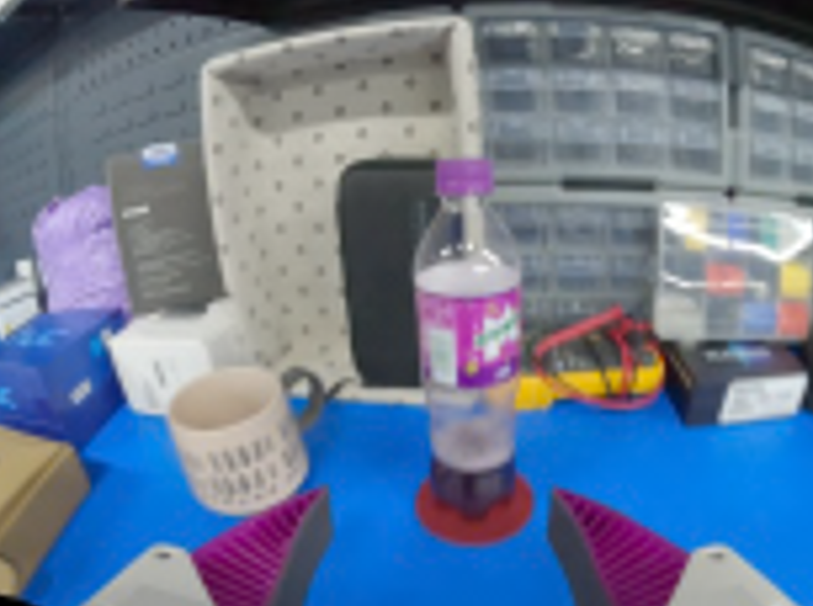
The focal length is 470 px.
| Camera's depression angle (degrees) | 22 |
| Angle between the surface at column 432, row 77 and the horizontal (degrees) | 89 |
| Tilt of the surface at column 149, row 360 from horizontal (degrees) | 88 |
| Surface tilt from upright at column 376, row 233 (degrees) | 1 |
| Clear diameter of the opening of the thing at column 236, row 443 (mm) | 88 |
